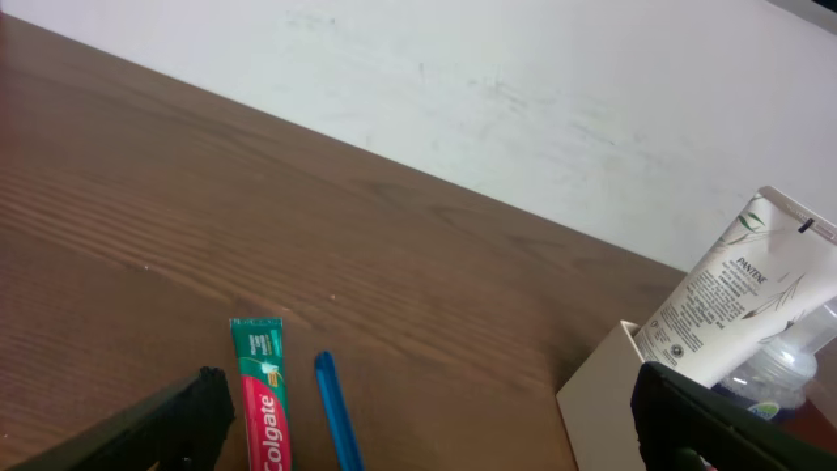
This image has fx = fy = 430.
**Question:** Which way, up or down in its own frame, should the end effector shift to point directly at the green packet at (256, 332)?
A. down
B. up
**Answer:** A

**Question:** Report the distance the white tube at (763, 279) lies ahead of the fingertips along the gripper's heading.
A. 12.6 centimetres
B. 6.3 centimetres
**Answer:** A

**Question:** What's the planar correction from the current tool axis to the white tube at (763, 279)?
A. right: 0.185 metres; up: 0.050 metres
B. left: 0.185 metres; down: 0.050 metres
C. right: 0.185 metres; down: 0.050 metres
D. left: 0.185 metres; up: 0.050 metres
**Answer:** C

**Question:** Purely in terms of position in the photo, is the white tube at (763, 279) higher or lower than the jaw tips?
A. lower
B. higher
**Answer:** B

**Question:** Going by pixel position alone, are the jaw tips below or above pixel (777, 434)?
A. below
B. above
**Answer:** B

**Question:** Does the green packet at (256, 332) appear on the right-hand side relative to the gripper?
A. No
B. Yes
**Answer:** A

